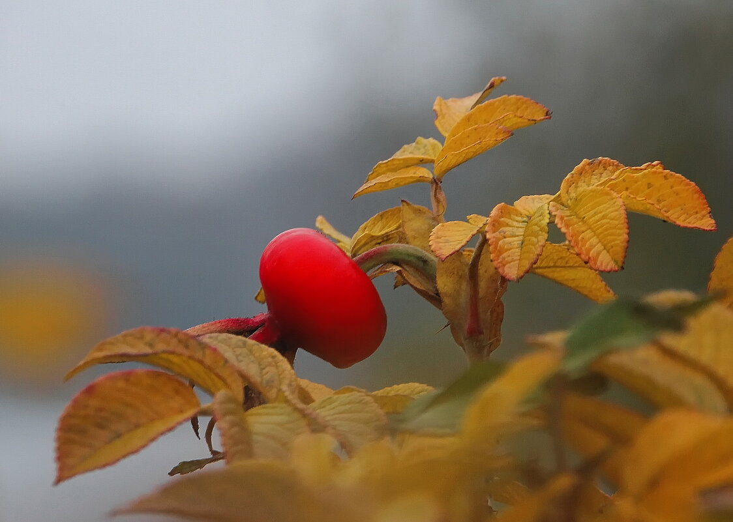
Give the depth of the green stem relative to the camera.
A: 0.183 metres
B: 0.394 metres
A: 0.183 metres

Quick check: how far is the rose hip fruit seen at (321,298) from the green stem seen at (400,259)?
0.015 metres

